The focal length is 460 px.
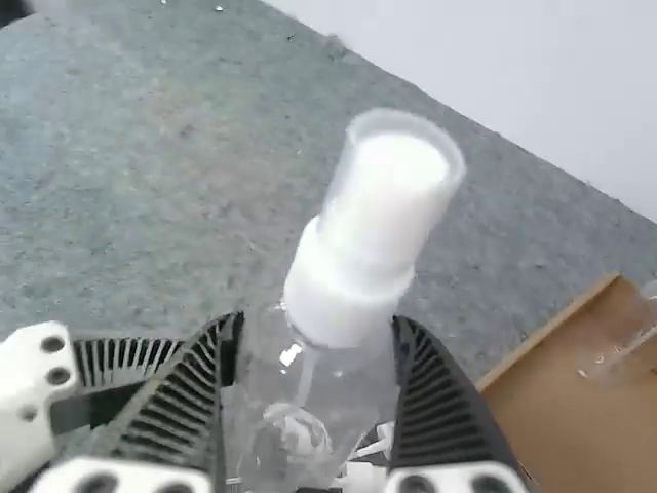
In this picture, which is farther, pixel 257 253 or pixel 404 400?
pixel 257 253

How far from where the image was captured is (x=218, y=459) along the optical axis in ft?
0.275

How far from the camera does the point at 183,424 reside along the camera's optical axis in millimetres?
89

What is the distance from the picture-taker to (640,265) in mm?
479

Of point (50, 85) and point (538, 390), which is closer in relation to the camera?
point (538, 390)

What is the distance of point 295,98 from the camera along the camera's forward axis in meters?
0.552

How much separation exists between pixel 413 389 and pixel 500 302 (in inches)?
14.77

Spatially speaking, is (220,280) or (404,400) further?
(220,280)

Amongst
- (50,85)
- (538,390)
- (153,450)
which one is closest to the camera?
(153,450)

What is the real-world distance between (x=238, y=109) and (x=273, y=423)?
17.95 inches

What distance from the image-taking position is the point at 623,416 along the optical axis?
0.392 m

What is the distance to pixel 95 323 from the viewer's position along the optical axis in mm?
387

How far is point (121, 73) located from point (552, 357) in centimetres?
56.7

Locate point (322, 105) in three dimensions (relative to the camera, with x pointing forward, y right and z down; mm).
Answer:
(548, -17, -168)

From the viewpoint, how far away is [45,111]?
0.521 meters

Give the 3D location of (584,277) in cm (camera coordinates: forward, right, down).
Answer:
(47.1, 25.0, 3.1)

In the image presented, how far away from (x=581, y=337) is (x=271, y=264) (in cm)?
29.3

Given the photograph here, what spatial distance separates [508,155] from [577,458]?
33.5 centimetres

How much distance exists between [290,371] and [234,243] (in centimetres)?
31.8

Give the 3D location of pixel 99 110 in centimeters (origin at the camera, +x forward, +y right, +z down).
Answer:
(52.3, -26.8, -15.4)

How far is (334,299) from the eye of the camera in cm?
10.7

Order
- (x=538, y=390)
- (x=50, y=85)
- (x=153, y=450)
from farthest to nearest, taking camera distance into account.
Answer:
(x=50, y=85) > (x=538, y=390) > (x=153, y=450)

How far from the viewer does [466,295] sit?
451 millimetres
